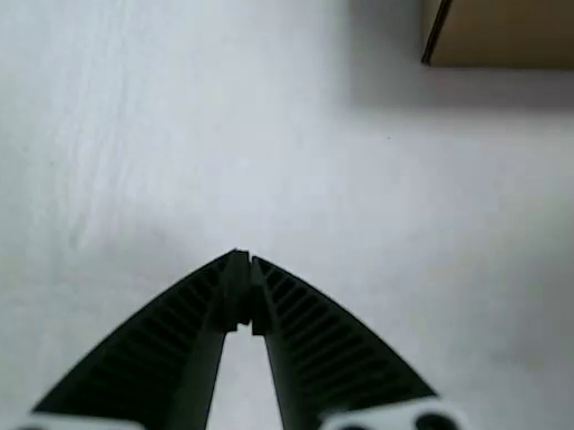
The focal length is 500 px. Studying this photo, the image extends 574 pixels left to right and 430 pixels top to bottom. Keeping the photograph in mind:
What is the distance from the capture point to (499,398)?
16.3 centimetres

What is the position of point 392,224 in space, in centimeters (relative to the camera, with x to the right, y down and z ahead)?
(3.8, 0.3, 18.1)

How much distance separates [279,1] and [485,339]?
0.155m

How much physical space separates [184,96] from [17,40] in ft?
0.265

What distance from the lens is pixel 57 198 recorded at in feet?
0.622

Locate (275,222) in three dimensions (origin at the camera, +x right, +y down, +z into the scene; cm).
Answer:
(-0.4, 0.3, 18.3)

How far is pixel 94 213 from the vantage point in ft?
0.614

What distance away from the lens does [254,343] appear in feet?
0.560

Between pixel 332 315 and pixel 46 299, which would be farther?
pixel 46 299

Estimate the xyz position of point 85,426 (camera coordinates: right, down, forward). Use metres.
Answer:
(-0.028, 0.030, 0.071)

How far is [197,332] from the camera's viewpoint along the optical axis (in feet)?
0.327

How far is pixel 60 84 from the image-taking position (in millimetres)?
205

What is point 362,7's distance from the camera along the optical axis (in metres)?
0.209

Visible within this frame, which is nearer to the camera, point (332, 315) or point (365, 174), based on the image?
point (332, 315)

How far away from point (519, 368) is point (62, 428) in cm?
14.3

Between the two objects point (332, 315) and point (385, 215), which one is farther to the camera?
point (385, 215)

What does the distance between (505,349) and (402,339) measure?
0.032m

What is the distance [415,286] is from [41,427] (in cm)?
12.9

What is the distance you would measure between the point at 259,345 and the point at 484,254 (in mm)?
83

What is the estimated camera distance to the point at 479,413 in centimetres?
16.2

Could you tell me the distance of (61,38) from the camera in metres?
0.212
